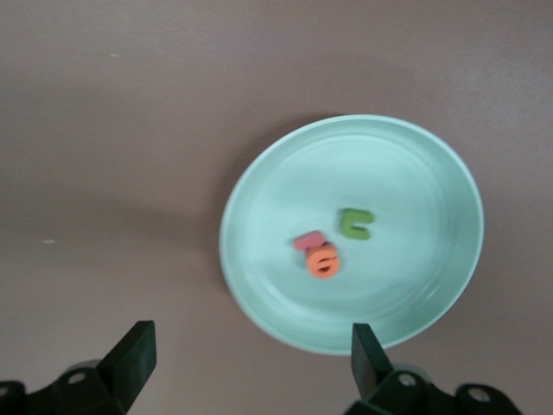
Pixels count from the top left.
Q: The green plate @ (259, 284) — how far ahead of the fingertips along the approach axis, in cm?
A: 11.7 cm
Q: Does the hand's line of travel pass the green plate at a distance of 3 cm or less?
A: yes
